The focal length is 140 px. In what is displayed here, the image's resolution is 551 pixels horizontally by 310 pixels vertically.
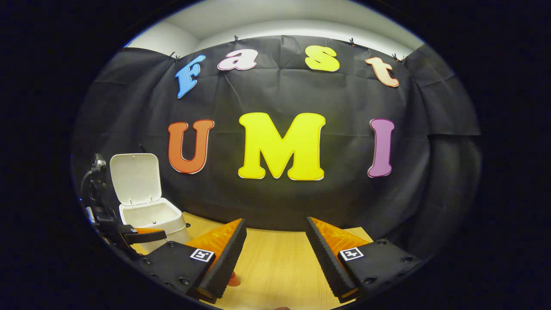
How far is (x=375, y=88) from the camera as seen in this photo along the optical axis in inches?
18.25

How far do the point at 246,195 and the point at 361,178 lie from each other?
523 millimetres

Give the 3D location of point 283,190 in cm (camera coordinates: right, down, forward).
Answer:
(2.7, 14.6, 55.4)

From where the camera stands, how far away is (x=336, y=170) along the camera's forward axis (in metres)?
0.519

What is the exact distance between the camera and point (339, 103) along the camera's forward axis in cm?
49.7

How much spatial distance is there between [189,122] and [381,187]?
99.2cm

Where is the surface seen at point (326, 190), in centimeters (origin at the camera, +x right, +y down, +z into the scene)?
(21.1, 14.7, 53.3)

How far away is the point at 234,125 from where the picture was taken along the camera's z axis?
55.2 centimetres

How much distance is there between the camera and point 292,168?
0.539m

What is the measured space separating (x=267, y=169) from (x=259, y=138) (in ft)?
0.477

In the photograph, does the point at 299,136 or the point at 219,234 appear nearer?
the point at 219,234

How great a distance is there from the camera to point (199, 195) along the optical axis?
59.3cm

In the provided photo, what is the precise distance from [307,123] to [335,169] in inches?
9.41

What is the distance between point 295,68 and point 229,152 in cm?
54.2

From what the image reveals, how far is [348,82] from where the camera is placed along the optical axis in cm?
48.6

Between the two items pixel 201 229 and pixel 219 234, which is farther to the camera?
pixel 201 229

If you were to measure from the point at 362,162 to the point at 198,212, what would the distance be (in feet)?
2.850

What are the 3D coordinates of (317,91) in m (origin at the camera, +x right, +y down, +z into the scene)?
(0.179, -0.330, 0.506)

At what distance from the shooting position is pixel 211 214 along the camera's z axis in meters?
0.596

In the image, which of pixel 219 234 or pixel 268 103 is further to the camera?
pixel 268 103

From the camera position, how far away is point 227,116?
21.72 inches
